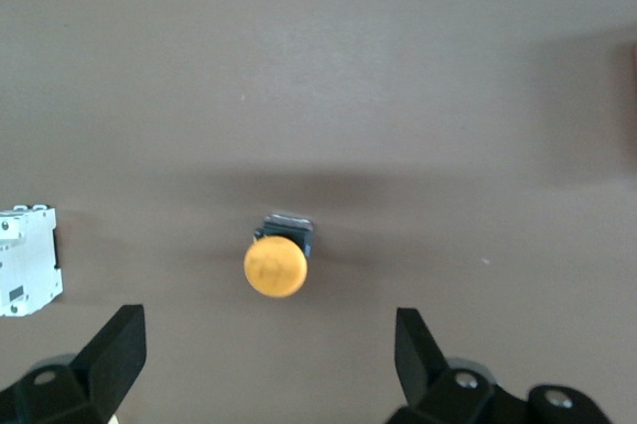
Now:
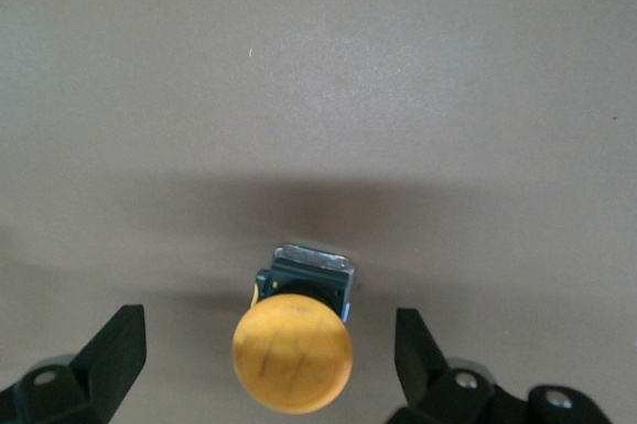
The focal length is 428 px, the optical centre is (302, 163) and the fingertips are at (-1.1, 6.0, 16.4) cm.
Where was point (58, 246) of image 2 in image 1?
[127, 224]
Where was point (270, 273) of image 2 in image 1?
[262, 230]
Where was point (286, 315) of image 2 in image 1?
[271, 246]
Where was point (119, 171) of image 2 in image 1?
[163, 174]
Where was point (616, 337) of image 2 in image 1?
[472, 259]
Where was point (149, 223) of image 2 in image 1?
[184, 205]
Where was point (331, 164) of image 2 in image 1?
[297, 163]
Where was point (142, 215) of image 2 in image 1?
[179, 201]
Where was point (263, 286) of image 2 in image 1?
[259, 236]
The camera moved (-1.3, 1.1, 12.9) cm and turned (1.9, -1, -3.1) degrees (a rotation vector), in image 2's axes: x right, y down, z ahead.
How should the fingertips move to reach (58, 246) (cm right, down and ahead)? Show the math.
Same point in image 1: (127, 224)
Lens distortion: small
Corrected for the turn = (127, 224) rotated by (-1.9, 1, 3.1) degrees = (131, 229)
Parallax in x = 131 − 58 = 73 px
Pixels from centre = 131 − 302 = -171 px
Depth = (focal length × move right − pixels from centre × move ahead) ÷ parallax = (428 × (-1.3) − (-171) × 12.9) ÷ 73 = (-556.4 − (-2205.9)) ÷ 73 = 1649.5 ÷ 73 = 22.6 cm
Right of the camera = (x − centre x) × depth ÷ focal length = (58 − 302) × 22.6 ÷ 428 = -12.9 cm
Down from the camera = (y − centre y) × depth ÷ focal length = (246 − 163) × 22.6 ÷ 428 = 4.4 cm
From the fingertips = (right, down, depth) − fingertips = (-12.9, 4.4, 22.6) − (-1.1, 6.0, 16.4) = (-11.8, -1.6, 6.2) cm
If I closed now, would that point be between the fingertips? no
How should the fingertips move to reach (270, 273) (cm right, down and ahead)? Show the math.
Same point in image 1: (262, 230)
Lens distortion: small
Corrected for the turn = (262, 230) rotated by (-1.9, 1, 3.1) degrees = (265, 242)
Parallax in y = 242 − 273 = -31 px
Pixels from centre = 242 − 163 = 79 px
Depth = (focal length × move down − pixels from centre × move ahead) ÷ parallax = (428 × 1.1 − 79 × 12.9) ÷ (-31) = (470.8 − 1019.1) ÷ (-31) = -548.3 ÷ (-31) = 17.7 cm
Right of the camera = (x − centre x) × depth ÷ focal length = (270 − 302) × 17.7 ÷ 428 = -1.3 cm
Down from the camera = (y − centre y) × depth ÷ focal length = (273 − 163) × 17.7 ÷ 428 = 4.5 cm
From the fingertips = (right, down, depth) − fingertips = (-1.3, 4.5, 17.7) − (-1.1, 6.0, 16.4) = (-0.2, -1.5, 1.3) cm
If I closed now, would that point be between the fingertips? maybe
